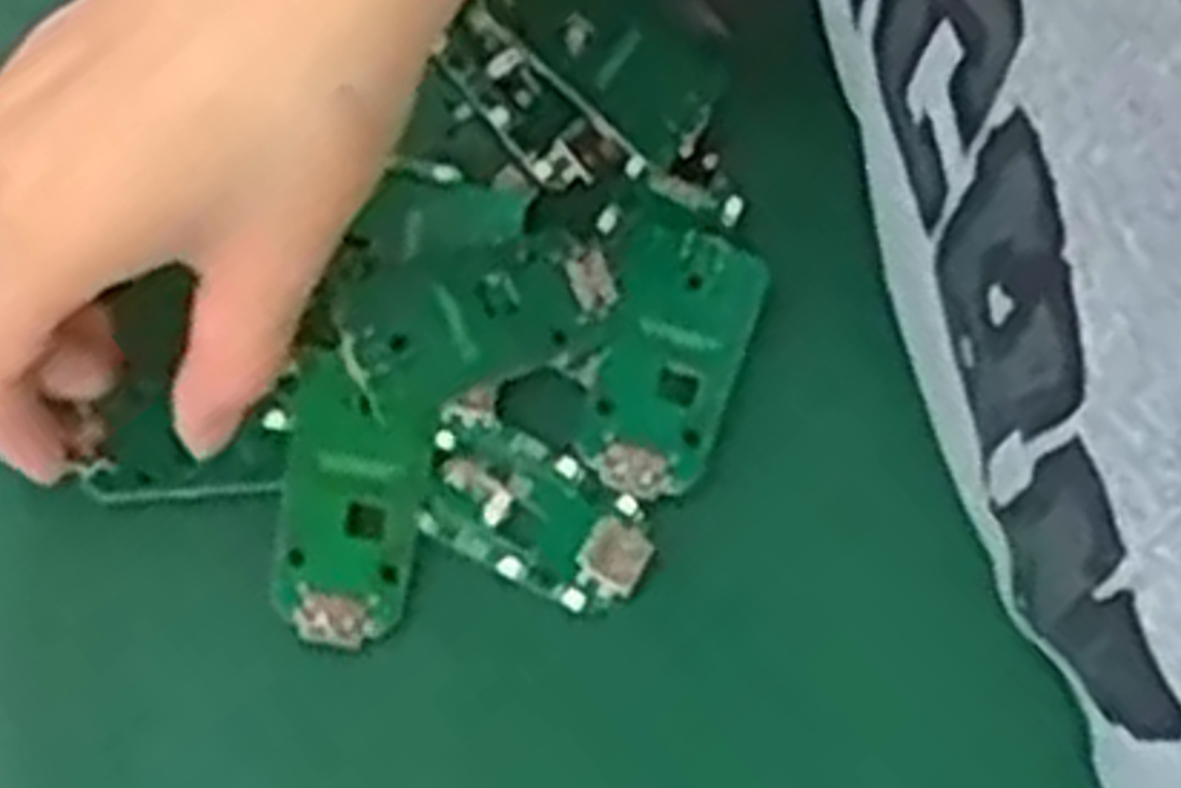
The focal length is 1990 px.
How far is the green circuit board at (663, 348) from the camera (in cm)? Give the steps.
Edge pixels: (711, 226), (617, 492)
Physical size ≈ 6.4 cm
Size in pixels = √((711 − 617)² + (492 − 226)²) = 282 px
Depth = focal length × physical size / size in pixels = 1990 × 6.4 / 282 = 45.2 cm
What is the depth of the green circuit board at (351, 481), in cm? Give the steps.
Edge pixels: (336, 349), (312, 646)
Physical size ≈ 6.5 cm
Size in pixels = √((336 − 312)² + (646 − 349)²) = 298 px
Depth = focal length × physical size / size in pixels = 1990 × 6.5 / 298 = 43.4 cm
